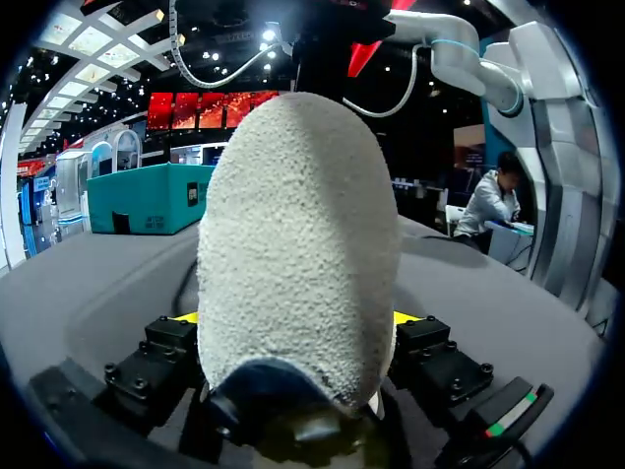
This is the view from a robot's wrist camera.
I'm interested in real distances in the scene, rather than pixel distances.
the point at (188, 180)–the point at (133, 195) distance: 0.4 ft
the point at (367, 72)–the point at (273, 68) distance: 8.2 ft
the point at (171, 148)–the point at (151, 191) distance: 19.3 ft
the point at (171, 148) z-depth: 14.5 ft
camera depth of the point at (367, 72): 12.8 ft
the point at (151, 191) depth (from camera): 1.0 ft
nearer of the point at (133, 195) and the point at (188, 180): the point at (133, 195)
